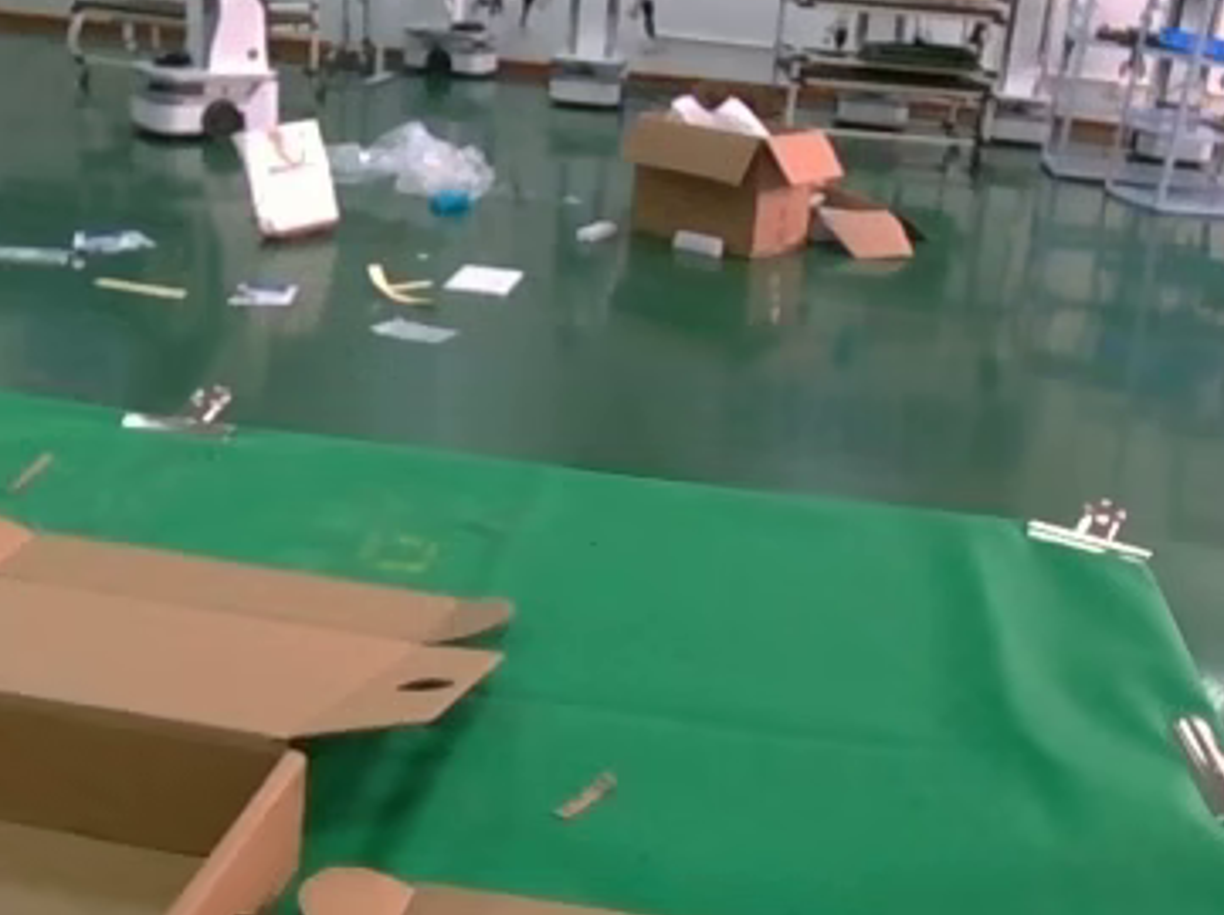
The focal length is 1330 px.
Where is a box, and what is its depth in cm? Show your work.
Pixel: (744, 191)
Edges: (634, 178), (813, 198)
Span in pixels = sqrt((813 - 634)^2 + (198 - 178)^2) = 180 px
True span: about 64.9 cm
Distance from the camera = focal length * true span / span in pixels = 1330 * 64.9 / 180 = 479.5 cm
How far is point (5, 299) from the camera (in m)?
3.489
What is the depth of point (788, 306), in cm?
410.2
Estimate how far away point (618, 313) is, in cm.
387.3
